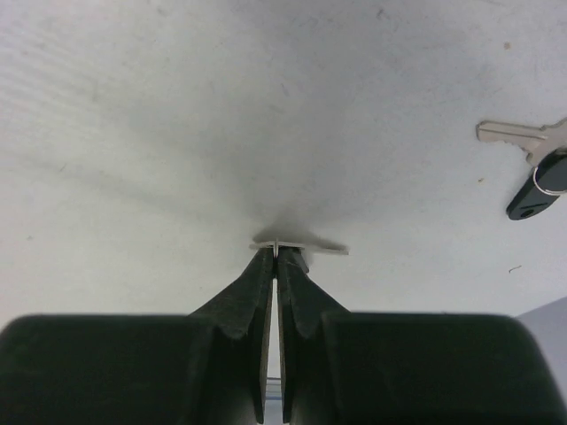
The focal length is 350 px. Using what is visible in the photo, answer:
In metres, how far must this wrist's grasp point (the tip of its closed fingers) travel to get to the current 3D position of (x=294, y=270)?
0.038

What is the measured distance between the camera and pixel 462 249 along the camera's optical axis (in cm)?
20.3

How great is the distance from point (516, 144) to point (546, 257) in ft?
0.442

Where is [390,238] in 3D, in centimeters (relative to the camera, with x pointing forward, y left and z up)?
(18.2, -5.7, -1.4)

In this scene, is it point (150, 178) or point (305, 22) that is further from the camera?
point (150, 178)

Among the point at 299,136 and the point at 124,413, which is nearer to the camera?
the point at 124,413

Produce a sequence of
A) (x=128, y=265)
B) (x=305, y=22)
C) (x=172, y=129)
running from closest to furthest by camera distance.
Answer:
(x=305, y=22) → (x=172, y=129) → (x=128, y=265)

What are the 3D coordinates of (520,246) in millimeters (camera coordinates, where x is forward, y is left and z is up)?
(211, -146, -22)

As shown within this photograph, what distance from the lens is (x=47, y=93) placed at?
3.78 inches

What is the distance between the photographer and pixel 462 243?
0.198 metres

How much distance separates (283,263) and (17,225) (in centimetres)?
10.7

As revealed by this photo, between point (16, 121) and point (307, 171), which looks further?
point (307, 171)

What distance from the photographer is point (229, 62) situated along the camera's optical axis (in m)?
0.096

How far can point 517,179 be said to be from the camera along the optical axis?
0.156m

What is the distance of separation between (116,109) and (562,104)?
0.504 ft

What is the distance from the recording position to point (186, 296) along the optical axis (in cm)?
20.2

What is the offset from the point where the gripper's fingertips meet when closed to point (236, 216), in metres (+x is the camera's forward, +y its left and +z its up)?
(0.001, 0.017, 0.016)

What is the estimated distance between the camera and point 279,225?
0.159 meters

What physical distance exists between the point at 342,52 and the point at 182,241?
0.105 metres

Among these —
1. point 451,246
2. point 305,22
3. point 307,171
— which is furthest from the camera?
point 451,246

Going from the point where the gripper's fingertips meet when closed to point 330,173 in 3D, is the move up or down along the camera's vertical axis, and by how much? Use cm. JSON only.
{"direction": "up", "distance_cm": 3.3}

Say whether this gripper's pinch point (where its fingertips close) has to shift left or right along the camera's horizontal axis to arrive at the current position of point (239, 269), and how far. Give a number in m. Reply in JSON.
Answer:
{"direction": "left", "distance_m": 0.019}

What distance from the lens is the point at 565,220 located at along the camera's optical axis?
194mm

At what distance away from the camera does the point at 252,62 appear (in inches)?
3.84

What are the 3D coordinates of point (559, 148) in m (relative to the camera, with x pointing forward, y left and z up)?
(0.140, -0.113, 0.026)

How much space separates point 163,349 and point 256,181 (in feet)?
0.349

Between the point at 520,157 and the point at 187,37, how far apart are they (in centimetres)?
13.8
